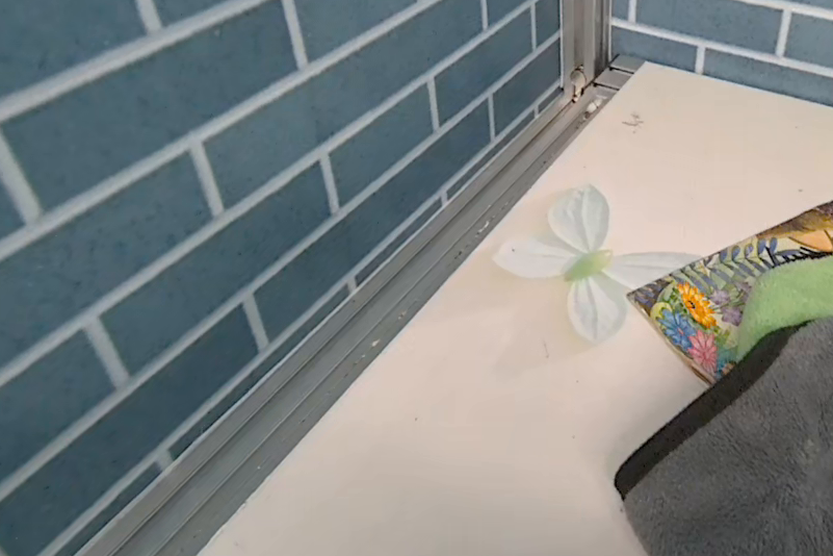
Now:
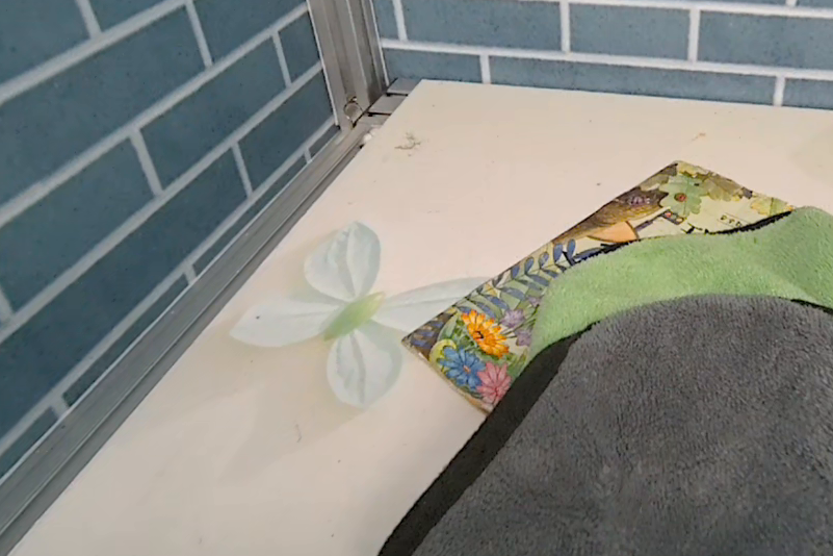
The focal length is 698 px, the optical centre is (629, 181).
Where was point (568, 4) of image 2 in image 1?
[790, 13]
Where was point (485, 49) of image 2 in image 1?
[703, 41]
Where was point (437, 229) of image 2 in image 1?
[658, 203]
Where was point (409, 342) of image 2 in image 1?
[632, 297]
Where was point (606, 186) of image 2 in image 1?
[808, 194]
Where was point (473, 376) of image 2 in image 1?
[685, 338]
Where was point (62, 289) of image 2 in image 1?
[369, 196]
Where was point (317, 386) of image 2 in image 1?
[564, 316]
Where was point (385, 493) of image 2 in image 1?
[616, 413]
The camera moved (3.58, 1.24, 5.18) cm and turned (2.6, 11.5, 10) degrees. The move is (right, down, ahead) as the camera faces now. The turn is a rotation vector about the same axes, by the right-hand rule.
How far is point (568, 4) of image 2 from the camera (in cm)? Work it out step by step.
Match in image 1: (790, 13)
Lens distortion: small, but non-square pixels can throw off triangulation
Depth ~ 49.2 cm
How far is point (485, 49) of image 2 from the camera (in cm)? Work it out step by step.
Match in image 1: (703, 41)
Lens distortion: small, but non-square pixels can throw off triangulation
Depth ~ 52.2 cm
